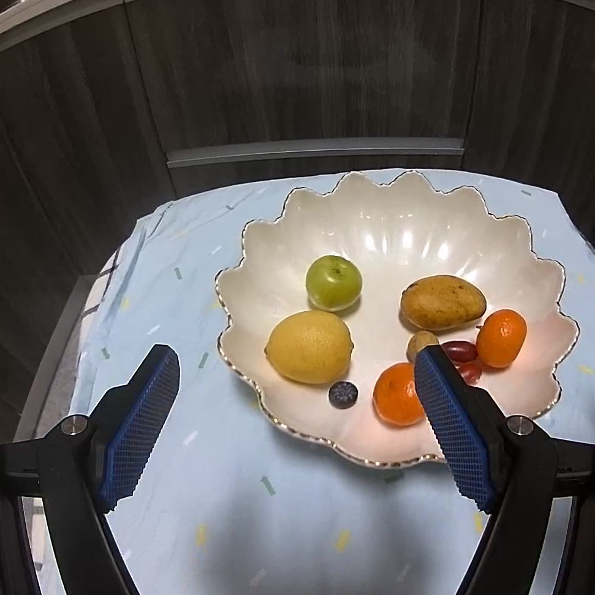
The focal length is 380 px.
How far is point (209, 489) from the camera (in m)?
0.23
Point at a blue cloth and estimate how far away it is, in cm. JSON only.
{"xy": [277, 527], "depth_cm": 20.6}
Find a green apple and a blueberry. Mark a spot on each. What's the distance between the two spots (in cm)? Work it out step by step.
Green apple: at (333, 282), depth ≈ 30.5 cm
Blueberry: at (342, 394), depth ≈ 26.3 cm
Offset in the image plane ≈ 8.0 cm
Depth offset = 30.5 - 26.3 = 4.2 cm
Straight-line distance = √(offset in the image plane² + depth offset²) = √(8.0² + 4.2²) = 9.0 cm
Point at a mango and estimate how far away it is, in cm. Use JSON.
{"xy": [442, 302], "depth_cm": 28.5}
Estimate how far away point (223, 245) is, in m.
0.41
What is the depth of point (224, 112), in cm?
63.2
